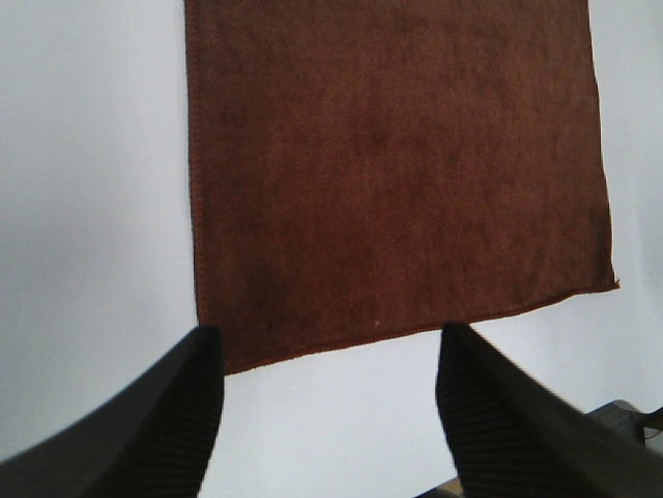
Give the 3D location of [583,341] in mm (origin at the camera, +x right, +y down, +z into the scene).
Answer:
(183, 83, 372)

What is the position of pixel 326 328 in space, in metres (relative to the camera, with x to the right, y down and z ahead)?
(-0.001, 0.050, 0.249)

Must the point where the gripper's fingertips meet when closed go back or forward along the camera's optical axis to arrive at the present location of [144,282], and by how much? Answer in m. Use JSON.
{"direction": "forward", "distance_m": 0.084}

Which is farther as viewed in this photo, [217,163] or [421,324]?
[421,324]

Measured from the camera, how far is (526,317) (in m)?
0.338

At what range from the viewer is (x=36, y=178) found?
18.7 centimetres

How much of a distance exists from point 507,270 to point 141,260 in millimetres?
227

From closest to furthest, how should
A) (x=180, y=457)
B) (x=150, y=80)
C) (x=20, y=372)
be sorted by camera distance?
1. (x=180, y=457)
2. (x=20, y=372)
3. (x=150, y=80)

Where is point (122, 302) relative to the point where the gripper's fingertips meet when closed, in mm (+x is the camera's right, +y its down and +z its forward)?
(-80, -2, 79)

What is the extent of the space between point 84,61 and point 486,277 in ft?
0.802

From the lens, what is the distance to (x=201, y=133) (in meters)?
0.222

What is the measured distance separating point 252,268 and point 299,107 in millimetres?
82

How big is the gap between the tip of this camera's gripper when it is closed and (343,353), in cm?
13.7

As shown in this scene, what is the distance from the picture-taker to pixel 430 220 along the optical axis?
29.3cm

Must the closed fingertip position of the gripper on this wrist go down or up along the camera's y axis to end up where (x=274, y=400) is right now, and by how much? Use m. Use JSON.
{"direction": "down", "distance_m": 0.047}

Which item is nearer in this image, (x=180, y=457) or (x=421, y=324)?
(x=180, y=457)

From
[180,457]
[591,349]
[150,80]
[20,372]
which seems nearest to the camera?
[180,457]

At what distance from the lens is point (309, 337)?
0.243m

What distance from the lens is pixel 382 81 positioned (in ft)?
0.918

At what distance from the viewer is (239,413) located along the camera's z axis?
8.76 inches

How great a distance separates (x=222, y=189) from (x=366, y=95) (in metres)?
0.098

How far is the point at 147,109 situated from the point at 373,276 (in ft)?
0.443

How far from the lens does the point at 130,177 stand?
8.09 inches

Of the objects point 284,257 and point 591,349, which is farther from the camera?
point 591,349

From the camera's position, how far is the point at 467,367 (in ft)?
0.329

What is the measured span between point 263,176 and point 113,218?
2.65 inches

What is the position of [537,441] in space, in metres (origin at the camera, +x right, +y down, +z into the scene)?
(0.029, 0.030, 0.073)
